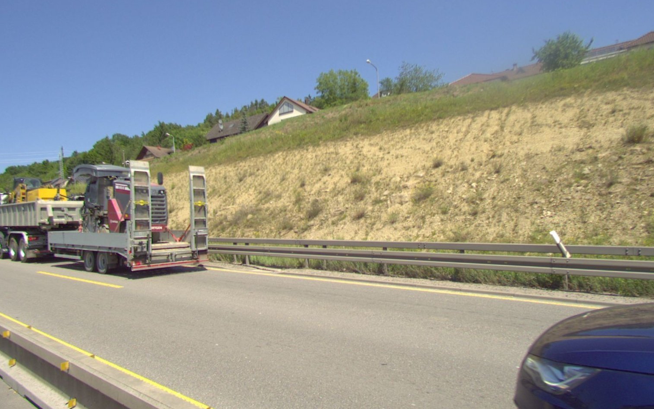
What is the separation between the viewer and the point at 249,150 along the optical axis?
33131 mm

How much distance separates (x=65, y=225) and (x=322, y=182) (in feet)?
38.9

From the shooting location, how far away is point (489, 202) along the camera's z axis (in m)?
15.0

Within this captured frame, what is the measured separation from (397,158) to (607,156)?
8.65 metres

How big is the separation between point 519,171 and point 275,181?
13.6 metres

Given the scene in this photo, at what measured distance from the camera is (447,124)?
22.5m

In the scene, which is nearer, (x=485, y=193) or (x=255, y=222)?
(x=485, y=193)

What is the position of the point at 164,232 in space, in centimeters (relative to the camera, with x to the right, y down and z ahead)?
(-419, 70, 1090)

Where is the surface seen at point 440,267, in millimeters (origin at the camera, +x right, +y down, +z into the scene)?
(2604, 1419, 10020)

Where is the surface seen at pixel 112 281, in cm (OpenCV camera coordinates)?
(-575, 201, 1119)

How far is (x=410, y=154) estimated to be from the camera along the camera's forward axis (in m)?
21.0

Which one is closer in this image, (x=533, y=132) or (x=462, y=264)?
(x=462, y=264)

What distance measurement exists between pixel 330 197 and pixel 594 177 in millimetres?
10512

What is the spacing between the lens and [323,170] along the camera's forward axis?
76.9 feet

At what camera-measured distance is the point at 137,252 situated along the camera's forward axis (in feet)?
36.3

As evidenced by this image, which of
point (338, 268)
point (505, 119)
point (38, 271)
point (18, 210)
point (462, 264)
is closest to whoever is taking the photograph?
point (462, 264)

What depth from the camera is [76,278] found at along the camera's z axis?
12331 millimetres

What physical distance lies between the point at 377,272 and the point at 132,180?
307 inches

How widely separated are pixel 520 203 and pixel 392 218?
14.2ft

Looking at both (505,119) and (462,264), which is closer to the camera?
(462,264)

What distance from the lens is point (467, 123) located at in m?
21.7

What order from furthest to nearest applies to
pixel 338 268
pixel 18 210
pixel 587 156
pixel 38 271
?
pixel 18 210
pixel 587 156
pixel 38 271
pixel 338 268

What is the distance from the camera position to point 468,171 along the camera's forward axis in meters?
17.5
